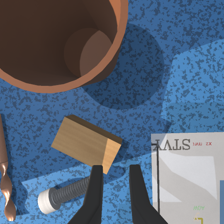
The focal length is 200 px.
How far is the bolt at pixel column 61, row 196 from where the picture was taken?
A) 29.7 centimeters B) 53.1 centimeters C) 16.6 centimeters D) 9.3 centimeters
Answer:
C)
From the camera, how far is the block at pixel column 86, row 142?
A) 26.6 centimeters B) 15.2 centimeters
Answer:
B)
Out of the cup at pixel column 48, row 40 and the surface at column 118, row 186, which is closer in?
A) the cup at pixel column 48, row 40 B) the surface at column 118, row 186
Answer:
A)
